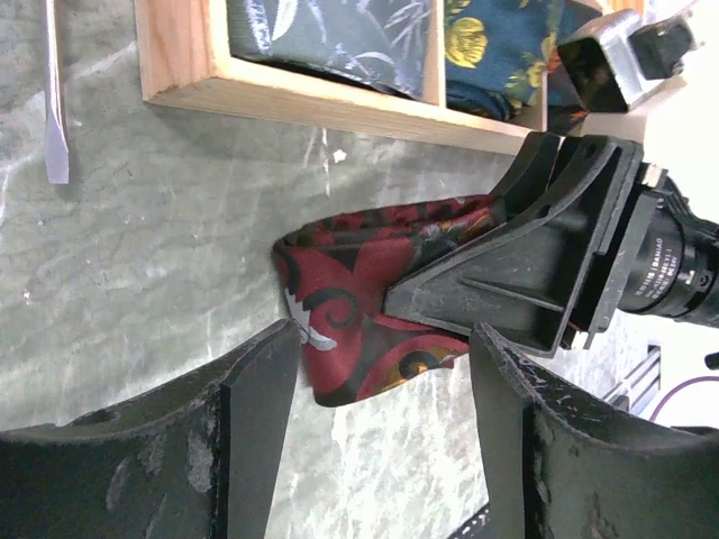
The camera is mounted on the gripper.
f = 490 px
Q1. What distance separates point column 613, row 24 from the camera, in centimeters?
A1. Estimated at 20.2 centimeters.

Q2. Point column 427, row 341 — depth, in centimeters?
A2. It's 21.5 centimeters away.

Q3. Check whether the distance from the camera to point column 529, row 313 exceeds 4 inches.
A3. yes

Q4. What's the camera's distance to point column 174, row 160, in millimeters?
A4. Maybe 189 millimeters.

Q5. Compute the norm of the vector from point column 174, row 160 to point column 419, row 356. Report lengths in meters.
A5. I'd say 0.128 meters.

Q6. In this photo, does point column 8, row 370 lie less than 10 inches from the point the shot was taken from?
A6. yes

